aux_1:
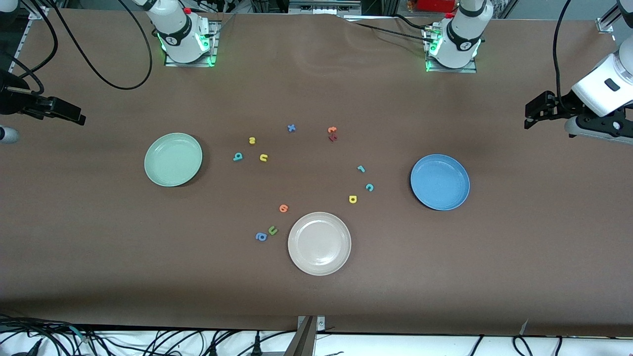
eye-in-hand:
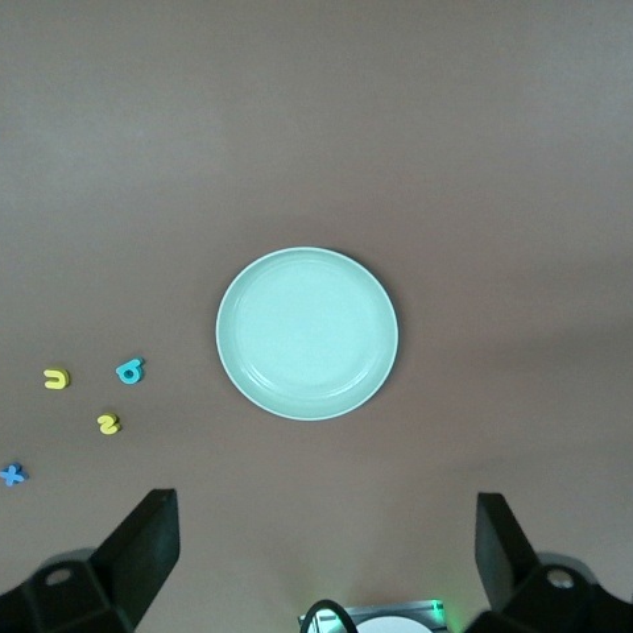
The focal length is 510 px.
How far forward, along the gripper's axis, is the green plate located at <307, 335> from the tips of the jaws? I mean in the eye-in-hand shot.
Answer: Along the tool axis, the green plate located at <307, 335> sits beyond the tool tip by 42 centimetres.
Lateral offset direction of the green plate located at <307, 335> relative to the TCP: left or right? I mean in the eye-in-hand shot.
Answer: Relative to the end effector, the green plate located at <307, 335> falls on the left.
